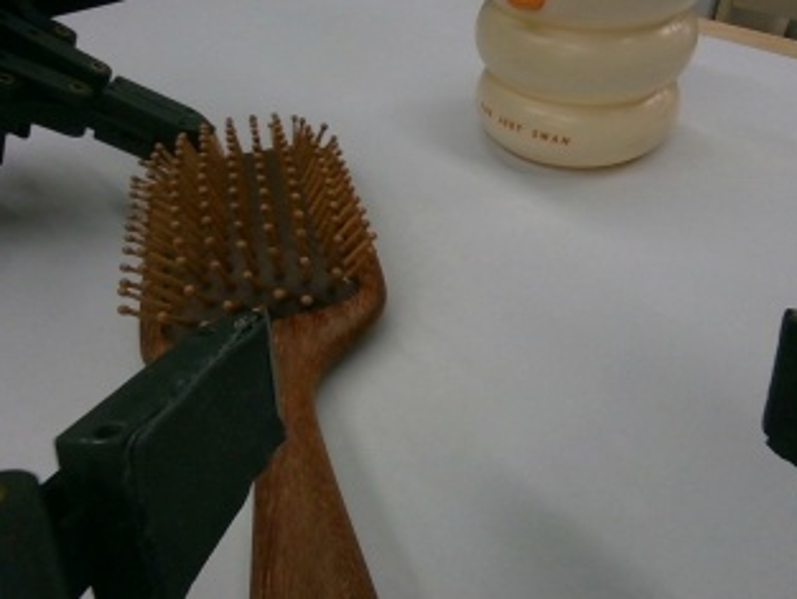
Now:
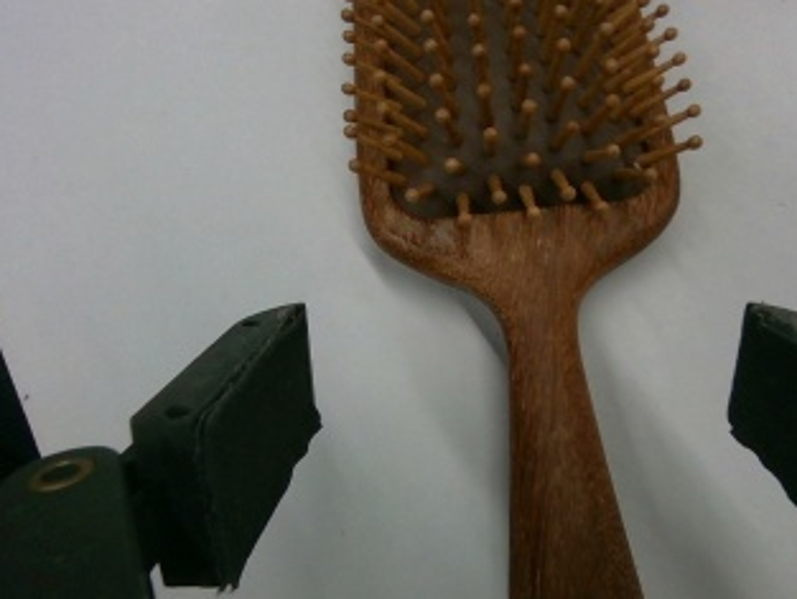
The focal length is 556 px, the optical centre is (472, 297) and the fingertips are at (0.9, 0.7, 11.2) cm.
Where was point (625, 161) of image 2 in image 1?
[339, 276]
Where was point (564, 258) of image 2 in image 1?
[294, 347]
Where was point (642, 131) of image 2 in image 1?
[353, 254]
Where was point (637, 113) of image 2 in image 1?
[349, 244]
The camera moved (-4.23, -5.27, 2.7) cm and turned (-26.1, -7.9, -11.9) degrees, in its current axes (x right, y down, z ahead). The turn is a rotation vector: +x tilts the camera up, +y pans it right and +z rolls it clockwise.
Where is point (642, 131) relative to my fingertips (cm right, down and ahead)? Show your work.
Same point in image 1: (353, 254)
Lens distortion: small
Corrected for the turn = (353, 254) rotated by (26.1, 7.9, 11.9) degrees = (461, -46)
Parallax in x = 461 - 642 = -181 px
Pixels from centre = 461 - 472 = -11 px
Depth = (focal length * move right - pixels from centre * move ahead) / parallax = (556 * (-4.23) - (-11) * 2.7) / (-181) = (-2351.88 - (-29.7)) / (-181) = -2322.18 / (-181) = 12.8 cm
Right of the camera = (x - centre x) * depth / focal length = (642 - 472) * 12.8 / 556 = 3.9 cm
Down from the camera = (y - centre y) * depth / focal length = (131 - 297) * 12.8 / 556 = -3.8 cm
Offset = (right, down, depth) - fingertips = (3.9, -3.8, 12.8) - (0.9, 0.7, 11.2) = (3.0, -4.5, 1.6) cm
Would closing now pinch that exact spot? no
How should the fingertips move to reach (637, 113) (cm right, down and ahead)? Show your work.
Same point in image 1: (349, 244)
Lens distortion: small
Corrected for the turn = (349, 244) rotated by (26.1, 7.9, 11.9) degrees = (459, -60)
Parallax in x = 459 - 637 = -178 px
Pixels from centre = 459 - 472 = -13 px
Depth = (focal length * move right - pixels from centre * move ahead) / parallax = (556 * (-4.23) - (-13) * 2.7) / (-178) = (-2351.88 - (-35.1)) / (-178) = -2316.78 / (-178) = 13.0 cm
Right of the camera = (x - centre x) * depth / focal length = (637 - 472) * 13.0 / 556 = 3.9 cm
Down from the camera = (y - centre y) * depth / focal length = (113 - 297) * 13.0 / 556 = -4.3 cm
Offset = (right, down, depth) - fingertips = (3.9, -4.3, 13.0) - (0.9, 0.7, 11.2) = (3.0, -5.0, 1.8) cm
Would closing now pinch that exact spot? no
